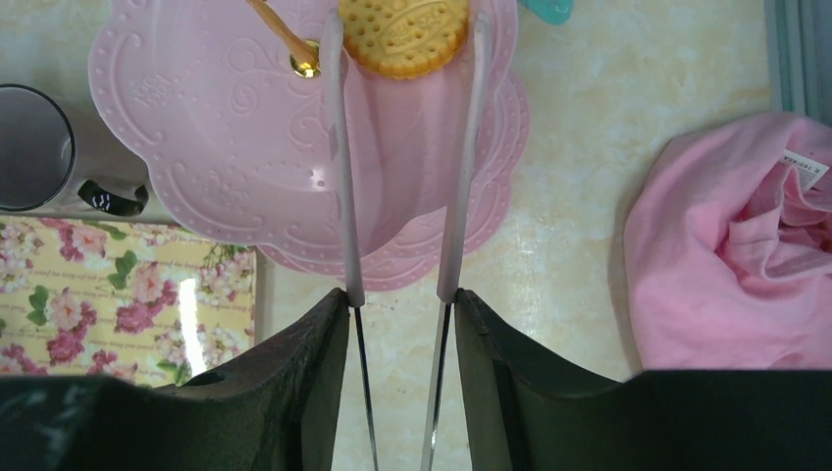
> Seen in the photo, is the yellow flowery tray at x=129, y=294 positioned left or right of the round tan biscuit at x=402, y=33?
left
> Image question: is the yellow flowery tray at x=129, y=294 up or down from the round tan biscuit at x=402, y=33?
down
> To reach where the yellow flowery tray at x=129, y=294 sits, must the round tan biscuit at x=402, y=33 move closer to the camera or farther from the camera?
farther
